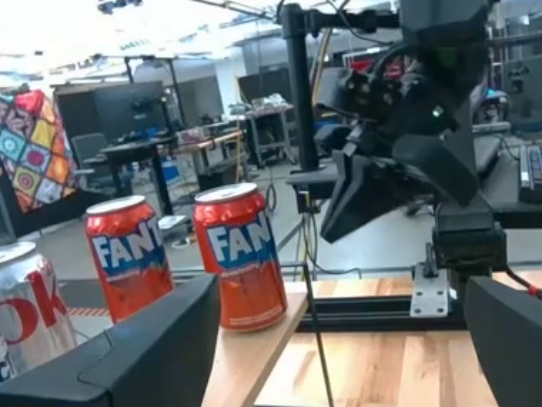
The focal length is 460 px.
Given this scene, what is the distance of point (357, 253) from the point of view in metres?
3.168

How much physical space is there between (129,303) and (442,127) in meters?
0.321

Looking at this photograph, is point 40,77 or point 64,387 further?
point 40,77

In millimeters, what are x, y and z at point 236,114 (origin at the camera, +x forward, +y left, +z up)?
(5428, 396, 1023)

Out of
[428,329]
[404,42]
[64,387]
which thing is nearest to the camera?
[64,387]

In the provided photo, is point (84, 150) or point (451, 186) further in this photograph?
point (84, 150)

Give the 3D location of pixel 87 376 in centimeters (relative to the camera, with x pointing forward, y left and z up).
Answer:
(6.1, 2.4, -2.3)

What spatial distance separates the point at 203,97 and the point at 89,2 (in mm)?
1576

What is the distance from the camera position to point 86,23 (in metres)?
5.265

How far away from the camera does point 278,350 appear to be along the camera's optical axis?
375mm

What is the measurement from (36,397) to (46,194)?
235.43 inches

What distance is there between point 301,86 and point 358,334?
26.46 inches

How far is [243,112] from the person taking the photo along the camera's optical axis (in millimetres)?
5454

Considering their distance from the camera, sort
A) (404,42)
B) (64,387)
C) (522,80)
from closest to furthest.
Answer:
(64,387) < (404,42) < (522,80)

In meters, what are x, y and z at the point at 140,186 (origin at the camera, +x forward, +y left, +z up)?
(5.211, 1.431, 0.185)

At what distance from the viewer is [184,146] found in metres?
4.612

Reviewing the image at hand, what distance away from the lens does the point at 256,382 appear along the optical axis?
333 millimetres

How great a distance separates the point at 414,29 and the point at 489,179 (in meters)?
0.806

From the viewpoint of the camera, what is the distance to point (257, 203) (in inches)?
15.64

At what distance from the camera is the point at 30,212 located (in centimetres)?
531.1

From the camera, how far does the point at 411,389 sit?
1.659 feet

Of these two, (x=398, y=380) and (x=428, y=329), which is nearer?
(x=398, y=380)

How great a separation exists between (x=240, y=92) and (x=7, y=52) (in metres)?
2.521
